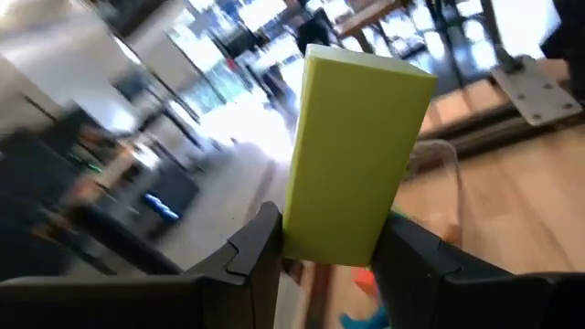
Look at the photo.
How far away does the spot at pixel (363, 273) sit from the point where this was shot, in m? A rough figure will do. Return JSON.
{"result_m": 0.3}

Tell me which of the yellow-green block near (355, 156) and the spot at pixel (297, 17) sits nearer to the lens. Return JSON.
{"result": "yellow-green block near (355, 156)"}

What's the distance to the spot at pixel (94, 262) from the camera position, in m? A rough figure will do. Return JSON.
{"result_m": 2.2}

